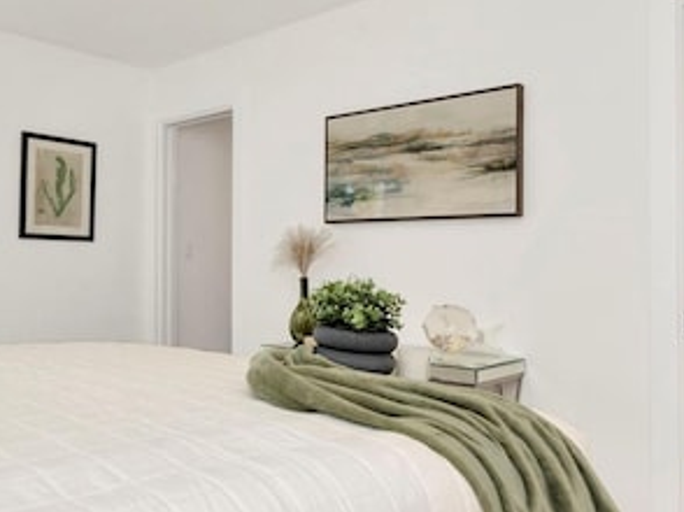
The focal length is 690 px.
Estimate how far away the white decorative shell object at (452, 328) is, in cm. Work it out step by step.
Endpoints: (423, 329), (480, 329)
Physical size: about 24.7 cm
Size in pixels = 480 - 423 = 57 px
Depth = focal length * physical size / size in pixels = 690 * 24.7 / 57 = 299.0 cm
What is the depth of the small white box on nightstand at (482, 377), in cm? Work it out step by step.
Endpoints: (429, 359), (523, 380)
Physical size: about 38.7 cm
Size in pixels = sqrt((523 - 429)^2 + (380 - 359)^2) = 96 px
Depth = focal length * physical size / size in pixels = 690 * 38.7 / 96 = 278.2 cm
